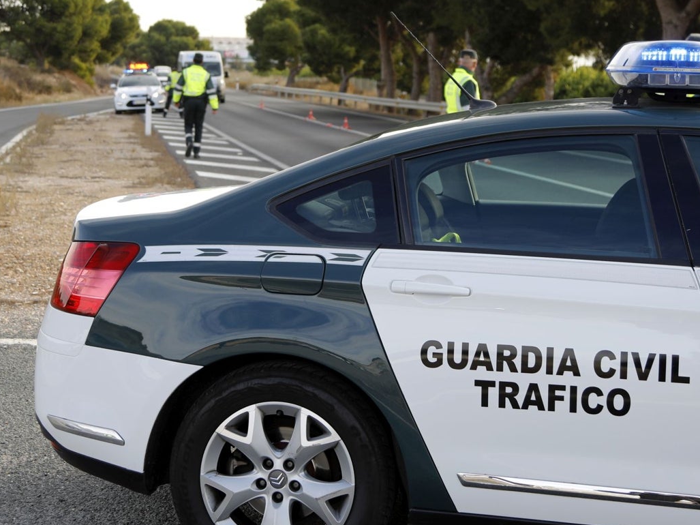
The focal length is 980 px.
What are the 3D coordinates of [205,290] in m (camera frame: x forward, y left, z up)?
(3.06, 0.45, -0.09)

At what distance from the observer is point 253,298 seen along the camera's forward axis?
9.88 ft

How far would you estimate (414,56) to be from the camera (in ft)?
145

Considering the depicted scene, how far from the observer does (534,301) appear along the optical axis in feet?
9.24

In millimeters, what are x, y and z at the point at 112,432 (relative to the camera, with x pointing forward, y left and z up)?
(3126, 757, -541)

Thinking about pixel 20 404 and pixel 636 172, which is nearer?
pixel 636 172

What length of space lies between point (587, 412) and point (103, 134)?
76.8 ft

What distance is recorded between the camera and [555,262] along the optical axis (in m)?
2.89

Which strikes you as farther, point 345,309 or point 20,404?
point 20,404

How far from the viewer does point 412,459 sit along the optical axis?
2902mm

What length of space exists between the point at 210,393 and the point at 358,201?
75 cm

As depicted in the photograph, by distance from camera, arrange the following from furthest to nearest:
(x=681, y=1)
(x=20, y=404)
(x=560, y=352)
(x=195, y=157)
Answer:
(x=681, y=1) → (x=195, y=157) → (x=20, y=404) → (x=560, y=352)

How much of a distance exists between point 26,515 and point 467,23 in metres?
33.7

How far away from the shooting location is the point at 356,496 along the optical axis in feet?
9.75

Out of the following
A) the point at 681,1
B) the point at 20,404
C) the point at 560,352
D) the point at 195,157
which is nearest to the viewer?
the point at 560,352

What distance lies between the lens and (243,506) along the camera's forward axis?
10.5 feet

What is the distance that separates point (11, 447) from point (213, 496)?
60.4 inches

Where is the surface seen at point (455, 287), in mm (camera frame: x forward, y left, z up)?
(2875, -309, -73)

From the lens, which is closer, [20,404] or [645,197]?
[645,197]

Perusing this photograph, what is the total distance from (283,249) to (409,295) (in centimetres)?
45

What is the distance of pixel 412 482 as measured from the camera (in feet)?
9.59

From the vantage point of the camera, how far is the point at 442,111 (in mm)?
30963

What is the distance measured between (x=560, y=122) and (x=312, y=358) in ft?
3.46
